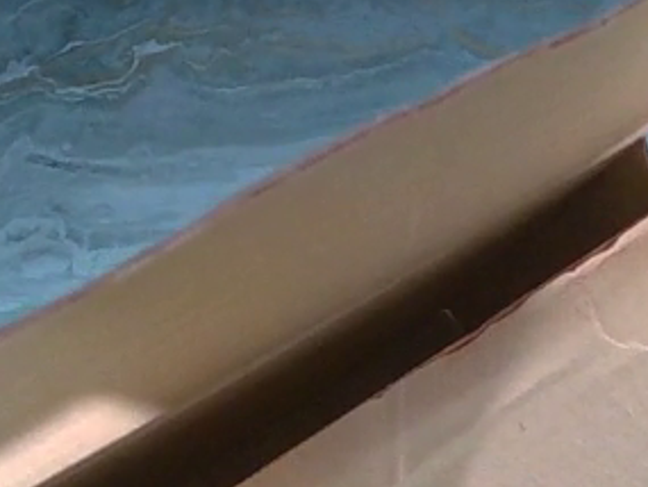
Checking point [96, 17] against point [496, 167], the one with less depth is point [496, 167].
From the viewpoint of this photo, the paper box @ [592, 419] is 4.1 inches away.
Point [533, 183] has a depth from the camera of 4.0 inches.
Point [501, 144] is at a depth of 3.6 inches.
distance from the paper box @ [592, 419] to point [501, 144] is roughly 1.4 inches
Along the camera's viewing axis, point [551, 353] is 4.1 inches out.
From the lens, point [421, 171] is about 3.4 inches away.
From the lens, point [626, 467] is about 4.1 inches away.
